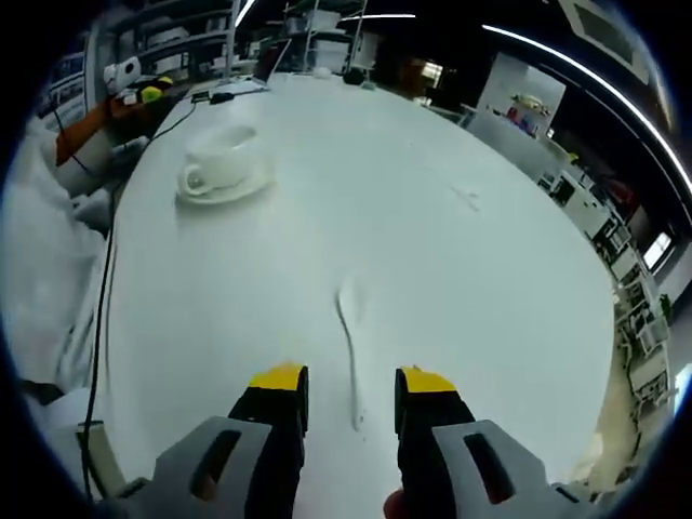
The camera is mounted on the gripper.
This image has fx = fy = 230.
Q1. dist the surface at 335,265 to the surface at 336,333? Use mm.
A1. 69mm.

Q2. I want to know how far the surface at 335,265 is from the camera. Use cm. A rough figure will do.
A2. 22cm.

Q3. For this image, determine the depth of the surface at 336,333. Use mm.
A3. 178mm.

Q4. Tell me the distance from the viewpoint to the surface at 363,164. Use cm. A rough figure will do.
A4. 36cm.

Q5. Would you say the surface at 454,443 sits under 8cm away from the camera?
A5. Yes.

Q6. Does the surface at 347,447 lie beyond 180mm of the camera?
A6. No.

